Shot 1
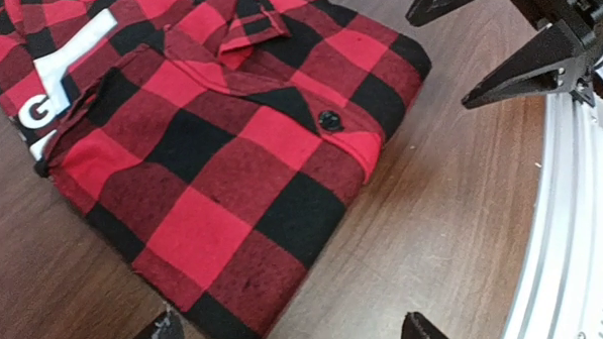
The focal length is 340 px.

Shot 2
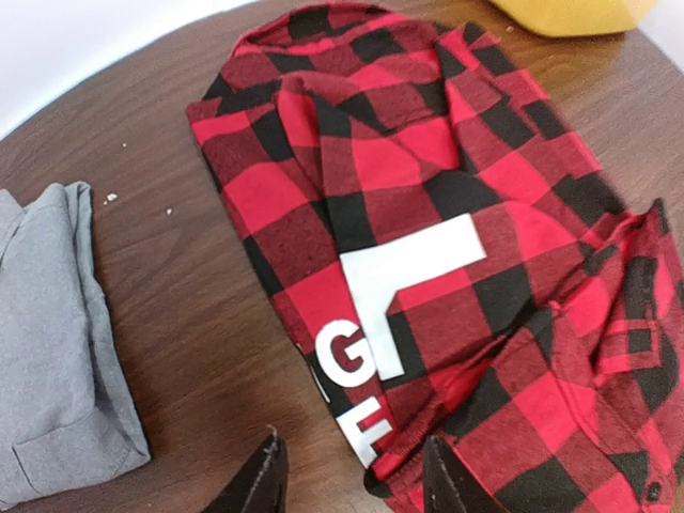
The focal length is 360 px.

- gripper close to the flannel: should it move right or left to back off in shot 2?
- left
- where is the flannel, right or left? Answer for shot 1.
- left
